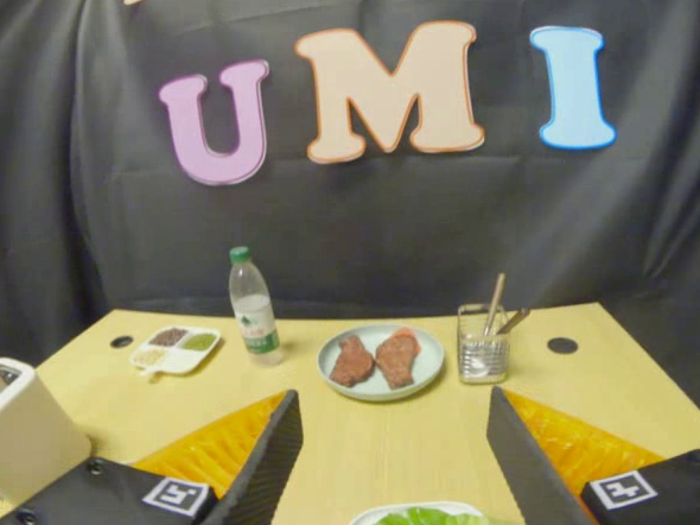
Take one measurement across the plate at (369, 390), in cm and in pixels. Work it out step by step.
Physical span ≈ 20.7 cm
Opposite edges: (318, 362), (443, 362)
Span in pixels = 443 − 318 = 125 px
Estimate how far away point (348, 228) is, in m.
0.83
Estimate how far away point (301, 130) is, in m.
0.76
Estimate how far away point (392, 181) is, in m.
0.80
